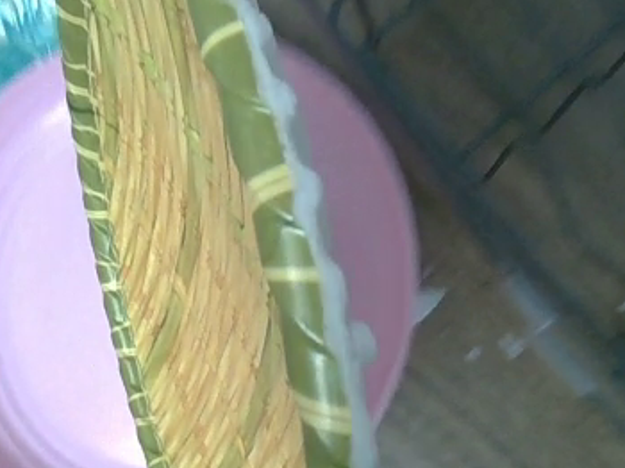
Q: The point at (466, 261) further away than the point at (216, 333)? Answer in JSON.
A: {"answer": true}
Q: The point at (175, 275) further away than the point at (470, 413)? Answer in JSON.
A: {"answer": false}
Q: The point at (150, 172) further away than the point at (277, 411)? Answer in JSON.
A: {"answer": true}
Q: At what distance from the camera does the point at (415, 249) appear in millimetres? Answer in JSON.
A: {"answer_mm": 300}
